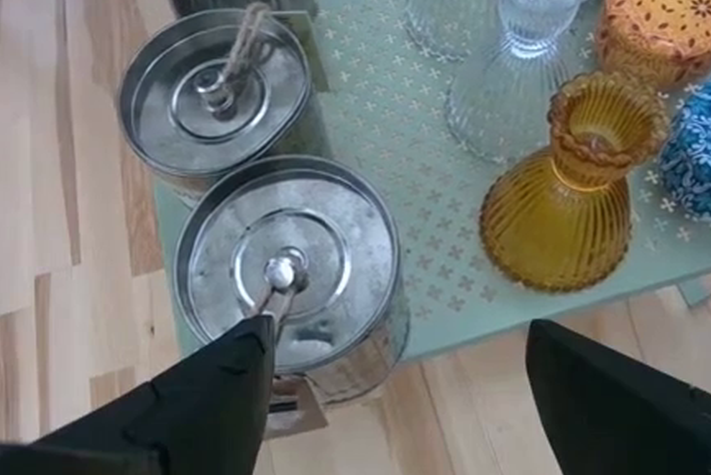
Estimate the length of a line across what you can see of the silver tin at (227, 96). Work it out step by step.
Real size ≈ 7.3 cm
Edge pixels: (127, 135), (307, 67)
Size in the image = √((307 − 127)² + (135 − 67)²) = 192 px
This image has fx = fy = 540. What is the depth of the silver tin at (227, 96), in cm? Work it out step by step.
Depth = focal length × real size ÷ size in the image = 540 × 7.3 ÷ 192 = 20.5 cm
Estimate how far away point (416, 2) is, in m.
0.289
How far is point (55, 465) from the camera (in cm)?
4.1
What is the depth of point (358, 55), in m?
0.303
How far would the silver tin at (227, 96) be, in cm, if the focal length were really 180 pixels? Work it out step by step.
Depth = focal length × real size ÷ size in the image = 180 × 7.3 ÷ 192 = 6.8 cm
